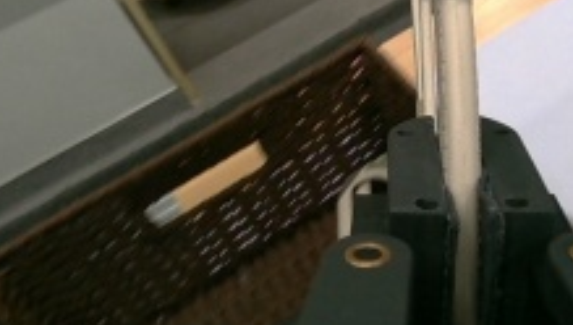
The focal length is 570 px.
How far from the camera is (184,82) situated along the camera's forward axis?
1.555 meters

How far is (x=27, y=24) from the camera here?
133.2 centimetres

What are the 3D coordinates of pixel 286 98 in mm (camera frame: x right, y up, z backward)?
(1, 41, -364)

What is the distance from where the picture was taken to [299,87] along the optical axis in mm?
364

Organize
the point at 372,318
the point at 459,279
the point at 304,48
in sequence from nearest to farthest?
the point at 372,318
the point at 459,279
the point at 304,48

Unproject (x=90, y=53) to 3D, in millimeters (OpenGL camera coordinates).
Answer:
(-449, 257, -1418)

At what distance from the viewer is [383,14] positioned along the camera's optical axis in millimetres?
1574

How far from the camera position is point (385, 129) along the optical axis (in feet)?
1.318

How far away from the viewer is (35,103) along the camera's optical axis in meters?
1.442

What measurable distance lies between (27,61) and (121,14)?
0.226 meters

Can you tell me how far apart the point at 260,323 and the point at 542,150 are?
0.772 ft

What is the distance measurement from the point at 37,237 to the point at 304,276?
16.2cm

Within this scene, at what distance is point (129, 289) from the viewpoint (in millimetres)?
399

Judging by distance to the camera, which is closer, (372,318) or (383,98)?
(372,318)

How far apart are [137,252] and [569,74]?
35.2 cm

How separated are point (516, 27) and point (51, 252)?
1.341 feet

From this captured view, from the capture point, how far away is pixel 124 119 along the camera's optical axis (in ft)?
5.082

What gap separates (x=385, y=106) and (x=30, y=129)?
4.228ft

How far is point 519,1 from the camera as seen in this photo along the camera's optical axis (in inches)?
21.11

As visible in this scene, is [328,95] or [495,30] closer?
[328,95]

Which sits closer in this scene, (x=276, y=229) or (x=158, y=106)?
(x=276, y=229)

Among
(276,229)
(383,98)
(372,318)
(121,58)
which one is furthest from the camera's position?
(121,58)

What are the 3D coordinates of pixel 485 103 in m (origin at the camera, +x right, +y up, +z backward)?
(0.164, 0.048, -0.447)
